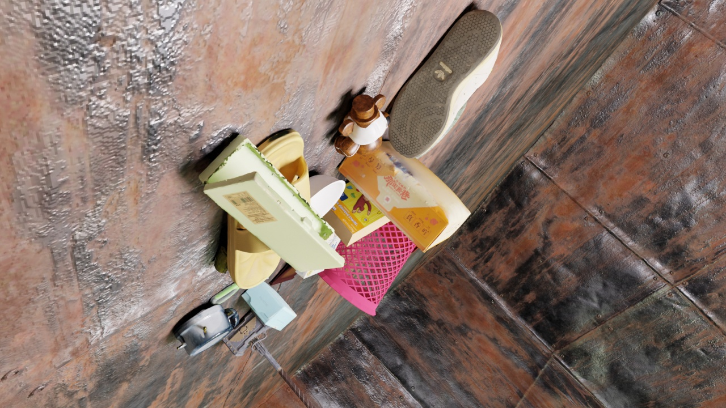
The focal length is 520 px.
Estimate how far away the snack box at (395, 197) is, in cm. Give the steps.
Edges: (360, 147), (452, 233)
Actual size across the line of sight ≈ 20.8 cm
Size in the image = sqrt((452 - 360)^2 + (233 - 147)^2) = 126 px
Depth = focal length * actual size / size in the image = 520 * 20.8 / 126 = 85.8 cm
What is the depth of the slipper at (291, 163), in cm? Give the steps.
Edges: (299, 134), (234, 282)
Actual size across the line of sight ≈ 20.9 cm
Size in the image = sqrt((299 - 234)^2 + (282 - 134)^2) = 162 px
Depth = focal length * actual size / size in the image = 520 * 20.9 / 162 = 67.1 cm
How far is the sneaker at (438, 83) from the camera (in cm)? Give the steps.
Edges: (499, 19), (394, 148)
Actual size across the line of sight ≈ 25.7 cm
Size in the image = sqrt((499 - 394)^2 + (148 - 19)^2) = 166 px
Depth = focal length * actual size / size in the image = 520 * 25.7 / 166 = 80.5 cm
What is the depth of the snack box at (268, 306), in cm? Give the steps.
Edges: (250, 288), (284, 327)
Actual size across the line of sight ≈ 10.5 cm
Size in the image = sqrt((284 - 250)^2 + (327 - 288)^2) = 52 px
Depth = focal length * actual size / size in the image = 520 * 10.5 / 52 = 105.0 cm
